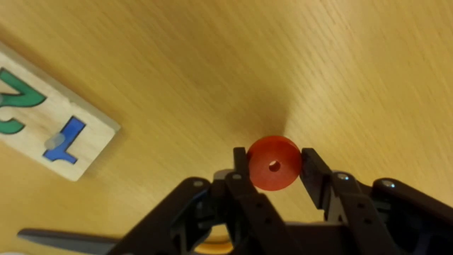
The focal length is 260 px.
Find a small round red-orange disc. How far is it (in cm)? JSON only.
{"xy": [274, 157], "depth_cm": 15.9}
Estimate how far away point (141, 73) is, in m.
0.172
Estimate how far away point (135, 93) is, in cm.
17.7
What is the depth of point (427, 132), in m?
0.200
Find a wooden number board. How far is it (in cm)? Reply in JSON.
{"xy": [55, 128], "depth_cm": 17.0}
